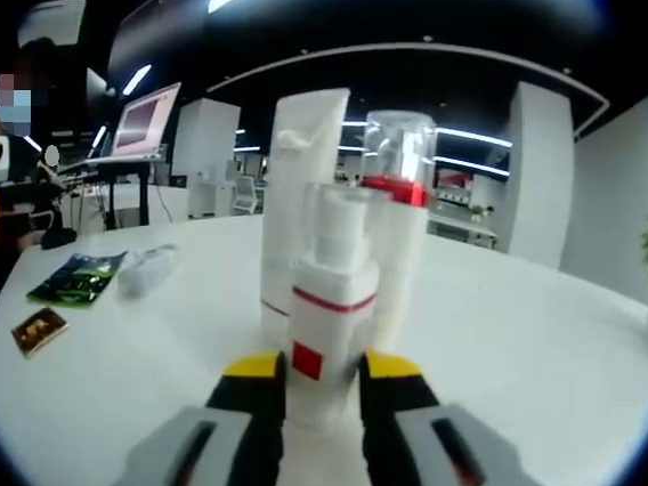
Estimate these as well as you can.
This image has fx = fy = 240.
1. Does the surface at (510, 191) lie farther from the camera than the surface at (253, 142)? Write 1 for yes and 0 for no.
0
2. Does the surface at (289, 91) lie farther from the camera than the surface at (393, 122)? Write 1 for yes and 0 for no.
1
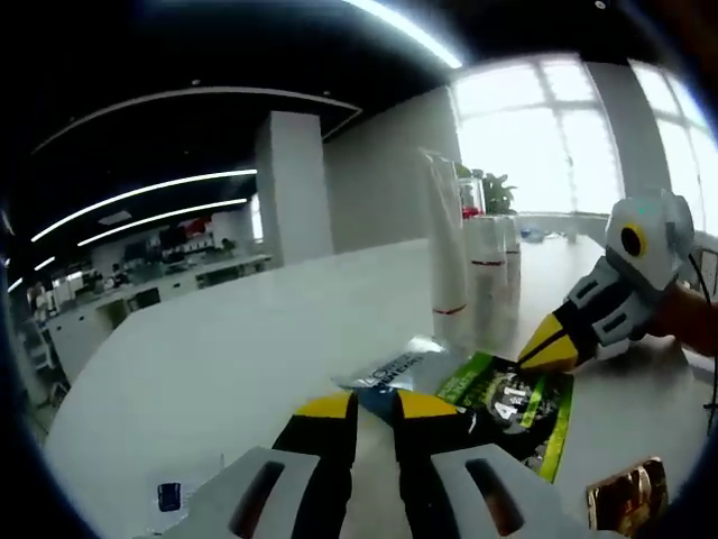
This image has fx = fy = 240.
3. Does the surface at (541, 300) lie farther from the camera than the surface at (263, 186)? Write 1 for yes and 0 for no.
0
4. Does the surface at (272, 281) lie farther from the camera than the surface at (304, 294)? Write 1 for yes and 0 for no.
1
